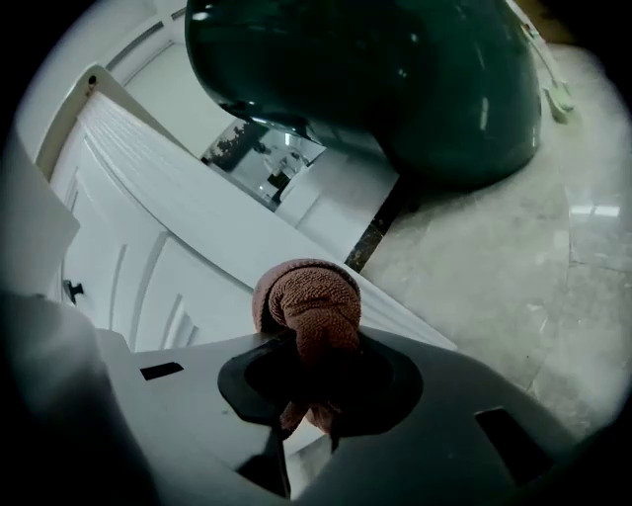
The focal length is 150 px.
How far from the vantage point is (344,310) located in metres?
0.083

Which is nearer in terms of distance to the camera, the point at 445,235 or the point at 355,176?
the point at 445,235

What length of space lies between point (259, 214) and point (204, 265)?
5.2cm

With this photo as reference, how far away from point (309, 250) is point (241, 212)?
0.172 feet

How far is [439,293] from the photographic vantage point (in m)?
0.300

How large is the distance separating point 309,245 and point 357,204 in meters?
0.566

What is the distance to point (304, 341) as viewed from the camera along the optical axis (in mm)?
74

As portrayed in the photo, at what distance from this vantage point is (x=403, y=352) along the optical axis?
0.061 m

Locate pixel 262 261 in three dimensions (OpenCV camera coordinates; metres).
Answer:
(-0.038, 0.007, 0.096)

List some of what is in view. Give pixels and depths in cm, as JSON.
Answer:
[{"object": "white panel", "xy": [188, 266], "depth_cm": 8.3}, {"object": "cloth", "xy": [306, 300], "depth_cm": 8.1}]

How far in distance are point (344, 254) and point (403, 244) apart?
0.239m

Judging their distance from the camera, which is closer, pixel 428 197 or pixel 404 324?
pixel 404 324

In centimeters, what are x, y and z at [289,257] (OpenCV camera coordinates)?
(-2.0, 0.5, 10.1)

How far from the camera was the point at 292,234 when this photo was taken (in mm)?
100

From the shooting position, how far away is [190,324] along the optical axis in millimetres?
88

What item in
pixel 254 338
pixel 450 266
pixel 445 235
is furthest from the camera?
pixel 445 235

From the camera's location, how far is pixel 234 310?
96 mm

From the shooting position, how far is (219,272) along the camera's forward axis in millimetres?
91
